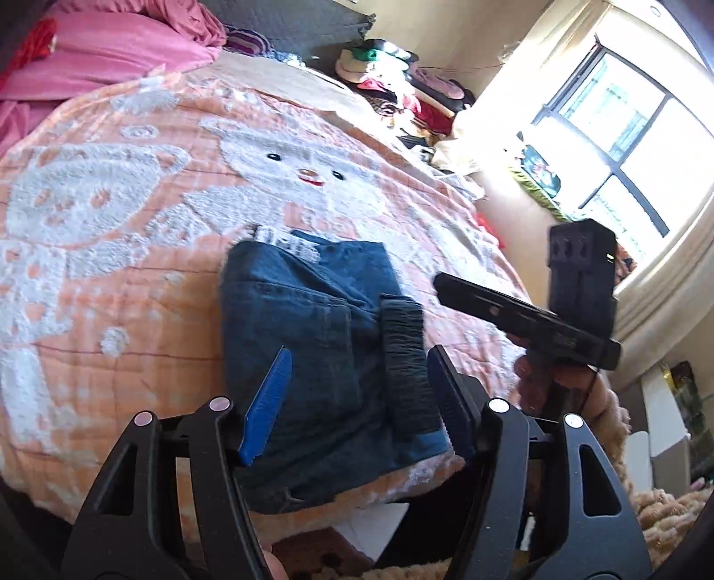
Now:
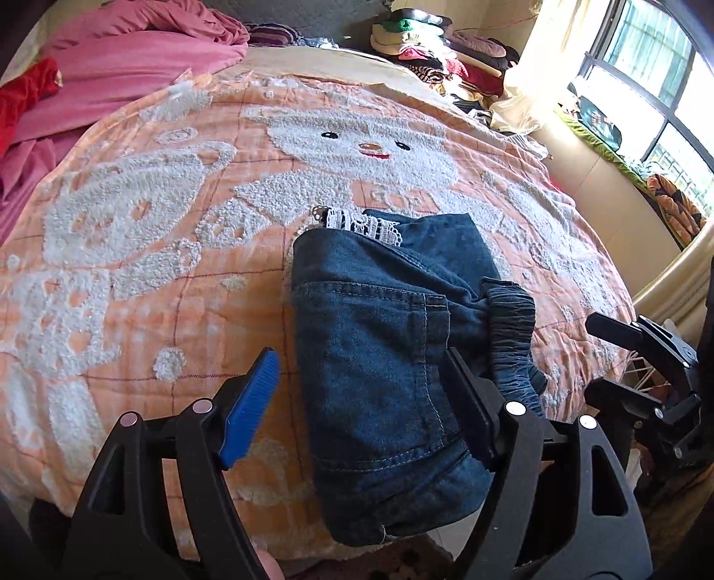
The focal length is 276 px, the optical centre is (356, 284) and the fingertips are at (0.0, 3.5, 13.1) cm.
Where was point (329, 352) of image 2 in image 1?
[245, 337]
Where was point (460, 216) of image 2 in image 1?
[374, 244]
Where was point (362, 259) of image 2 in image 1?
[281, 268]
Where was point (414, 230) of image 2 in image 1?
[331, 251]
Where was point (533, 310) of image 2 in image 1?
[421, 313]
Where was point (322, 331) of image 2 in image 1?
[240, 319]
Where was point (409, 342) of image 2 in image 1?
[313, 329]
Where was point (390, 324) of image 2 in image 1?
[296, 314]
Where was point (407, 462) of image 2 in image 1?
[307, 435]
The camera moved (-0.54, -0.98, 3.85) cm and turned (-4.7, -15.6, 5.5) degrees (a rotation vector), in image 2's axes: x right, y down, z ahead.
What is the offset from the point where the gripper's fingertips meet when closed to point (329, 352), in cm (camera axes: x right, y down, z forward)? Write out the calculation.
Match in image 1: (245, 337)
Lens distortion: too large to triangulate
Depth ≈ 14.1 cm
Right of the camera = (x - centre x) × depth / focal length = (329 - 356) × 14.1 / 276 = -1.4 cm
Down from the camera = (y - centre y) × depth / focal length = (352 - 284) × 14.1 / 276 = 3.5 cm
Offset = (right, down, depth) - fingertips = (-1.4, 3.5, 14.1) - (0.0, 3.5, 13.1) = (-1.4, 0.0, 1.0) cm
Between the fingers? maybe
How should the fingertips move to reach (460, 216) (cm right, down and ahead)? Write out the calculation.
Match in image 1: (374, 244)
Lens distortion: too large to triangulate
Depth ≈ 24.3 cm
Right of the camera ≈ 10.0 cm
Down from the camera ≈ -6.5 cm
Offset = (right, down, depth) - fingertips = (10.0, -6.5, 24.3) - (0.0, 3.5, 13.1) = (10.0, -10.0, 11.2) cm
Between the fingers? no
